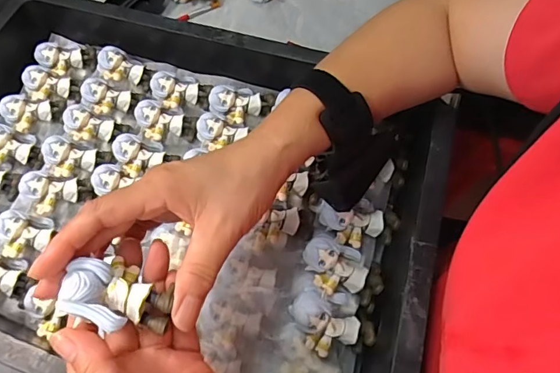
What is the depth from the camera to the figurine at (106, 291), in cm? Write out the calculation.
Edges: (64, 275), (170, 320)
Actual size across the line of sight ~ 6.2 cm
Size in pixels = sqrt((170 - 64)**2 + (320 - 275)**2) = 115 px
Focal length ~ 450 px
Distance from the camera = focal length * actual size / size in pixels = 450 * 6.2 / 115 = 24.3 cm
